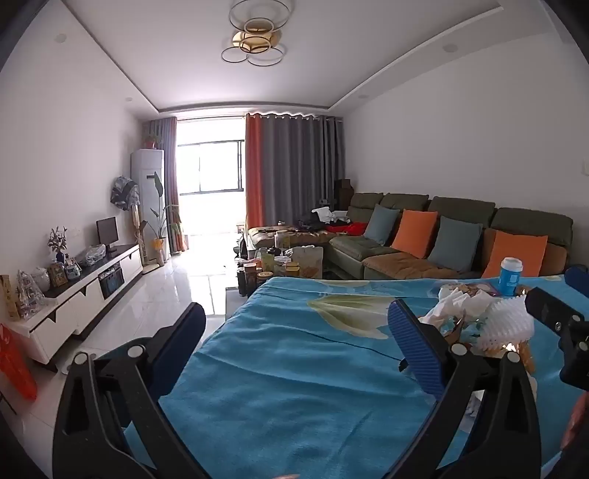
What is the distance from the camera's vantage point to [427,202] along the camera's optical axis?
6.380 ft

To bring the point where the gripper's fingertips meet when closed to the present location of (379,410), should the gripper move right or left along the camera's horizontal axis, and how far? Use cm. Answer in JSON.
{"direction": "right", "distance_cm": 7.5}

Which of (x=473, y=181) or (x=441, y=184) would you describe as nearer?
(x=473, y=181)

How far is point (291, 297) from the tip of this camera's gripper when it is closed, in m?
0.273

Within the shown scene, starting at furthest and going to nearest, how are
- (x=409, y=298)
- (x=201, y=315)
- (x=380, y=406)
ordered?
1. (x=409, y=298)
2. (x=380, y=406)
3. (x=201, y=315)

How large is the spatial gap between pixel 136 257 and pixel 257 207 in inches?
79.94

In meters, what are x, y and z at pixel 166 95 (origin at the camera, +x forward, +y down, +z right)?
(2.252, -1.963, -1.779)

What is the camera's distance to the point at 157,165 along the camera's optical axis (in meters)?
2.739

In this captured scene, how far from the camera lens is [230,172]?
3655 millimetres

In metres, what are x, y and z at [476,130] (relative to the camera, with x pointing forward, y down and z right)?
(1.354, -0.962, 1.583)

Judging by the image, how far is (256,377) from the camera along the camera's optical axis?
0.676ft

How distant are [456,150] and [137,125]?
4280 millimetres

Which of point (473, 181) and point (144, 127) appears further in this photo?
point (144, 127)

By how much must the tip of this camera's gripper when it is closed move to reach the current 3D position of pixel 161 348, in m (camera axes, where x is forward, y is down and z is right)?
(-0.066, 0.005, -0.049)

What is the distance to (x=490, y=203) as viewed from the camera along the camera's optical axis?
1273mm

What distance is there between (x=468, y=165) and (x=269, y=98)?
2860mm

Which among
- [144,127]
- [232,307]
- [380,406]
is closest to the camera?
[380,406]

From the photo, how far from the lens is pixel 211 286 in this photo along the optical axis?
7.336ft

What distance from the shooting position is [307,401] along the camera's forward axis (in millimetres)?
174

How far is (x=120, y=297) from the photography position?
172.0 centimetres

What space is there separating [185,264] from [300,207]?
2.065m

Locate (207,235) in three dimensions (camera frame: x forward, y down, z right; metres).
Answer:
(3.781, -0.067, -1.558)

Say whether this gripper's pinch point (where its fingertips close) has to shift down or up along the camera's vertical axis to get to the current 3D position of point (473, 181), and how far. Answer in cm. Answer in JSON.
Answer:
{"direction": "up", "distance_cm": 53.7}

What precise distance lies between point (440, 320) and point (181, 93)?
3.414 meters

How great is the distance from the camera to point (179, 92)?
2.270 meters

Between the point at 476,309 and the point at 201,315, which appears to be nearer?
the point at 201,315

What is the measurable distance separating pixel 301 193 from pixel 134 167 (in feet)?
8.954
